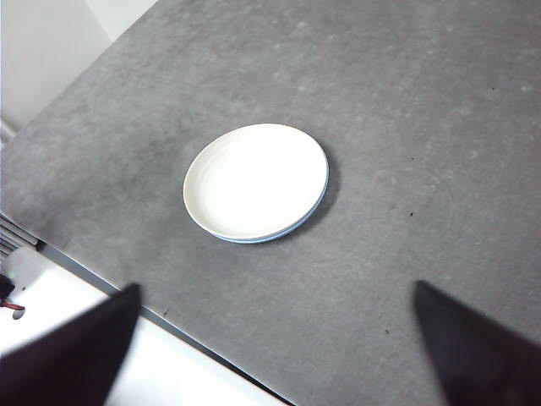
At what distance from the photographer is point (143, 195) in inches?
23.57

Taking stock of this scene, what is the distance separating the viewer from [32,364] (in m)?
0.076

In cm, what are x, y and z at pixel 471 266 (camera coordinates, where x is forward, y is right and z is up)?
(42.0, 21.2, -7.1)

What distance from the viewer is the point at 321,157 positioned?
0.522 m

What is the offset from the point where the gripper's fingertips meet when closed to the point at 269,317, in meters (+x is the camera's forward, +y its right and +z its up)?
(0.322, -0.010, -0.105)

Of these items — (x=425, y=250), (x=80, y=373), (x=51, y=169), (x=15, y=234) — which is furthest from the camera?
(x=51, y=169)

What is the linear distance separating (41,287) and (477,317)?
0.601 meters

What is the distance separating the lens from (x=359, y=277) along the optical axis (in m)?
0.443

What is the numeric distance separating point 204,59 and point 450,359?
2.456ft

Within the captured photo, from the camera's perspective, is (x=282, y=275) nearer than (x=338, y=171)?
Yes

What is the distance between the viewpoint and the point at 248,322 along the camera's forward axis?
1.468ft

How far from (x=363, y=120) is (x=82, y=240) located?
459 mm

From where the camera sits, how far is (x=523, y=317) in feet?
1.249

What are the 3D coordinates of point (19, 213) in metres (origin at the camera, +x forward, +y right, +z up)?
(0.644, -0.434, -0.020)

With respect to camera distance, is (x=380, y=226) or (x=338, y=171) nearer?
(x=380, y=226)

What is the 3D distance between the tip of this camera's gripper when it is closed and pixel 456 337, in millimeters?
52

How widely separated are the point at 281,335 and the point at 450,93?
0.413m

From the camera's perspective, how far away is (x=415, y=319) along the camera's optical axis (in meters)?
0.405

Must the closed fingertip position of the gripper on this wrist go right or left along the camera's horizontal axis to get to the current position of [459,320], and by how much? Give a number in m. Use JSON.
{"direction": "right", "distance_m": 0.044}

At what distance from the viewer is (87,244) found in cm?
57.1

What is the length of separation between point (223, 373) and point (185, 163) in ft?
1.075

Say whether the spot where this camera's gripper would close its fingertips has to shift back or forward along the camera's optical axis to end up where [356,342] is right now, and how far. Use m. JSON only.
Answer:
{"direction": "forward", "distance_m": 0.284}

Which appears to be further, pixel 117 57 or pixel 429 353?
pixel 117 57

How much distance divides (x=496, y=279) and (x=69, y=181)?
0.649 m

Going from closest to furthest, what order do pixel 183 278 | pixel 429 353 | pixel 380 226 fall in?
pixel 429 353 < pixel 380 226 < pixel 183 278

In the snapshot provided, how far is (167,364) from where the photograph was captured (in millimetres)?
445

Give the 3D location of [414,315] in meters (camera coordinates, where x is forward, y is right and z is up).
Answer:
(0.408, 0.146, -0.121)
